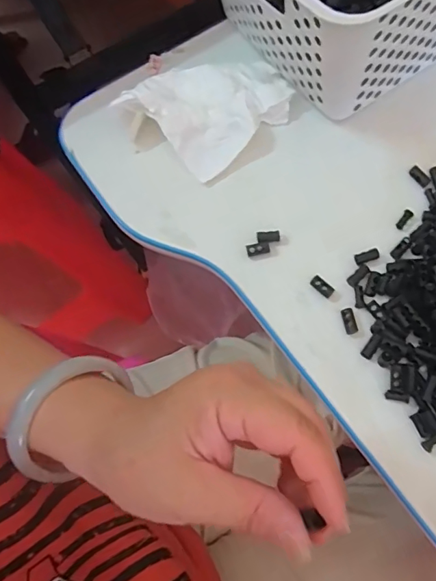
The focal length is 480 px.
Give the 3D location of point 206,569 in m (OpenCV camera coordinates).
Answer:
(-0.005, 0.196, 0.339)

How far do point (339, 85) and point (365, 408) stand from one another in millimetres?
247

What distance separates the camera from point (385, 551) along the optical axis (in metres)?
0.387

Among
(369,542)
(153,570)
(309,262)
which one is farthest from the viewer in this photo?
(369,542)

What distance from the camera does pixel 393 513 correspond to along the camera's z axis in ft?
1.348

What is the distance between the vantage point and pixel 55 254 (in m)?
0.720

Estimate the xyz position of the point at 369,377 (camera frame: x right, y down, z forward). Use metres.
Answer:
(0.107, 0.060, 0.318)

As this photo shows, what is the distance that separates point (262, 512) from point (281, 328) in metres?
0.164

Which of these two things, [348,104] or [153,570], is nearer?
[153,570]

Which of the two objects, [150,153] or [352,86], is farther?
[150,153]

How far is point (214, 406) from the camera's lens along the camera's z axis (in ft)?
0.645

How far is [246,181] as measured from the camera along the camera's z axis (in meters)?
0.391

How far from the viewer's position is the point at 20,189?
0.677 meters

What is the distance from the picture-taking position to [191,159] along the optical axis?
1.310 feet

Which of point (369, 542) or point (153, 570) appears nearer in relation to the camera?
point (153, 570)

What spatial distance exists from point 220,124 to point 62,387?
0.252 metres

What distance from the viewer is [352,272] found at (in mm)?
347

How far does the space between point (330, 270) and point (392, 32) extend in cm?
17.6

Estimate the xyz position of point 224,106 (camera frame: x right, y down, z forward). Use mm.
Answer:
(9, -156, 406)

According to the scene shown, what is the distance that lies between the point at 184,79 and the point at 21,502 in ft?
1.104

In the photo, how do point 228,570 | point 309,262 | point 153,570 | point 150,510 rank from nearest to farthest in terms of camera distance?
point 150,510, point 153,570, point 309,262, point 228,570

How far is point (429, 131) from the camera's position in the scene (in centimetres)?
37.8

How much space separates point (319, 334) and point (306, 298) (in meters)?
0.031
